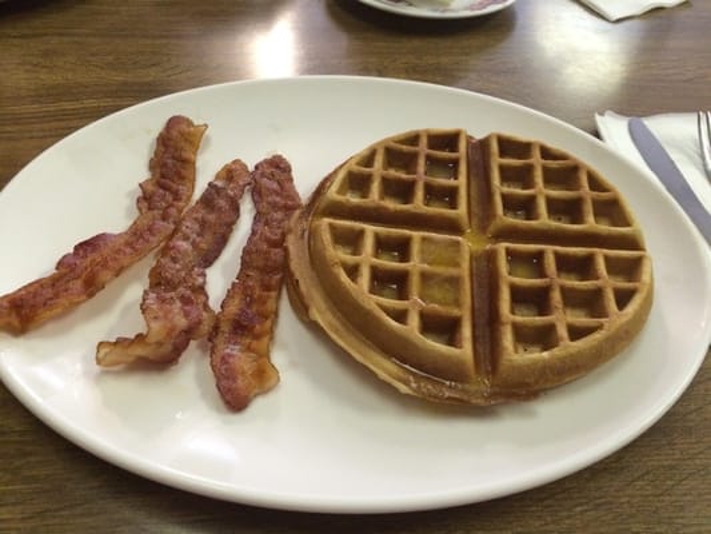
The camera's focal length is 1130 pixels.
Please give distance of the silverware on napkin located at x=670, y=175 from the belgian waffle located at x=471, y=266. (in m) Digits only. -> 0.154
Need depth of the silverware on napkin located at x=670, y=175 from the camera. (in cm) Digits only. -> 63.0
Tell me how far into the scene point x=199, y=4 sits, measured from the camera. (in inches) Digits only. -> 30.4
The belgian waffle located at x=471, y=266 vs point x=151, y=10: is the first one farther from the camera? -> No
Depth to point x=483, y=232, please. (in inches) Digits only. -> 22.2
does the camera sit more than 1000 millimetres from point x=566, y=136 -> No
